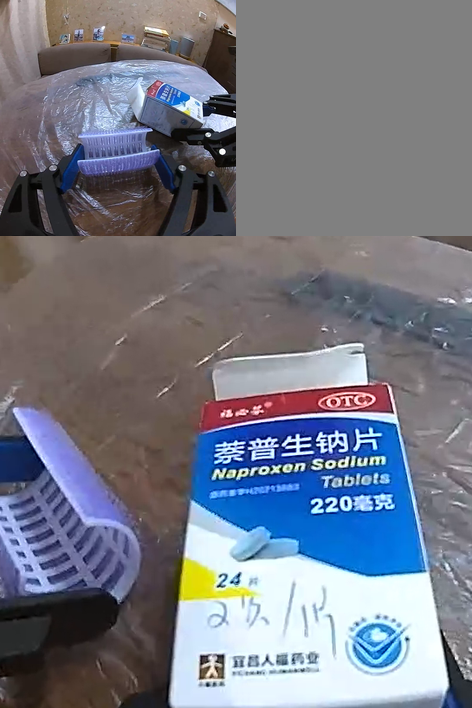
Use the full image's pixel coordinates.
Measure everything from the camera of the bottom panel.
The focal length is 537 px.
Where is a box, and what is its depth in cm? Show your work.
Pixel: (310, 561)
Endpoints: (181, 565), (424, 545)
Size in the image = √((424 − 181)² + (565 − 545)²) = 244 px
Real size ≈ 4.4 cm
Depth = focal length × real size / size in the image = 537 × 4.4 / 244 = 9.7 cm
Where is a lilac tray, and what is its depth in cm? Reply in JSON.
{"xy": [50, 526], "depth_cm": 13.8}
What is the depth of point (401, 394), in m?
0.188
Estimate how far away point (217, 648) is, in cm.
8.7
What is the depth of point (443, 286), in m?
0.227
